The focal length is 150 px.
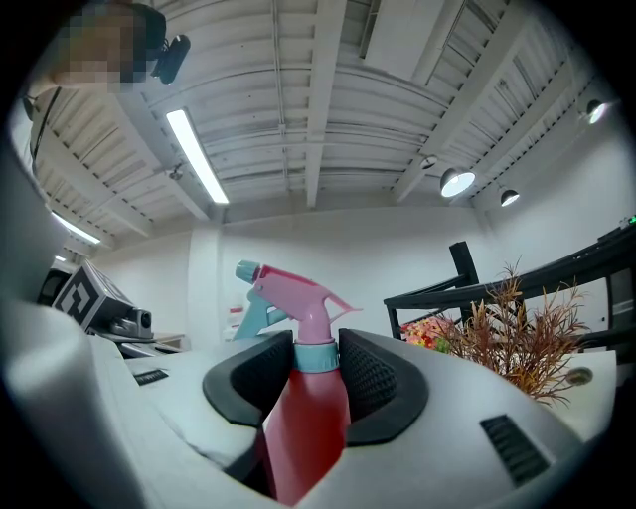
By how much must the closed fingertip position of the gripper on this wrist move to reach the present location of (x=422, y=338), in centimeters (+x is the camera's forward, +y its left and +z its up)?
(34.7, -40.7, -26.3)

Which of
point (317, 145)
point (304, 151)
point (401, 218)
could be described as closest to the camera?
point (317, 145)

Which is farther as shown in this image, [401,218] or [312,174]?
[401,218]

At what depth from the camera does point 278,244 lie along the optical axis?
138.63 inches

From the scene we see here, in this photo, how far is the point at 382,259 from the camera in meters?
3.654

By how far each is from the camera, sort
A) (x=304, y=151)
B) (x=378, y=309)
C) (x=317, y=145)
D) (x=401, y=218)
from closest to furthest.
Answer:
(x=317, y=145), (x=304, y=151), (x=378, y=309), (x=401, y=218)

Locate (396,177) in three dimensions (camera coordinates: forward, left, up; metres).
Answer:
(3.685, -2.246, 2.179)

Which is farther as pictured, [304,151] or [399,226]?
[399,226]

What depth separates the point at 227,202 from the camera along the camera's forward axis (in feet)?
7.857

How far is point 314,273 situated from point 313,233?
39.59 inches

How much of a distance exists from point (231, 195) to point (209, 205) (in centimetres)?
63.5

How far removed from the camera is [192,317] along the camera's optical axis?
8.562ft

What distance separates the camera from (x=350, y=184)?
3794 millimetres

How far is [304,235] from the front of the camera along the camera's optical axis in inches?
143.17

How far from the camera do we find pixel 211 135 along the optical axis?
1892 millimetres

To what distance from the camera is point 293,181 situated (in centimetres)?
341.2

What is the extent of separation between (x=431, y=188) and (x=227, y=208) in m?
6.504

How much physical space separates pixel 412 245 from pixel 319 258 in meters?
2.723

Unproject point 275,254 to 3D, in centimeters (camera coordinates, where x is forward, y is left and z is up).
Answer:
(344.6, 95.0, -0.9)

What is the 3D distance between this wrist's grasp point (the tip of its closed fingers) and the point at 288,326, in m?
3.324

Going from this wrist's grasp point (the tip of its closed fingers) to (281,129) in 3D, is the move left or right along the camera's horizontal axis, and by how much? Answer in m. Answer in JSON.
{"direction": "left", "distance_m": 0.585}

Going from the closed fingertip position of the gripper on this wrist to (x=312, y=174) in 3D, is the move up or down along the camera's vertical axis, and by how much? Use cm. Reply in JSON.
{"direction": "up", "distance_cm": 165.6}

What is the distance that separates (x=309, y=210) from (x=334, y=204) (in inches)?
27.83

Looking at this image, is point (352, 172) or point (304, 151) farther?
point (352, 172)

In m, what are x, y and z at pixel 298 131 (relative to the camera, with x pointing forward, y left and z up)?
(2.246, 0.317, 2.202)

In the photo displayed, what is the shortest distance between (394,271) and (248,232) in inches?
149.78

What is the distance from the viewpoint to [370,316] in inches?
128.43
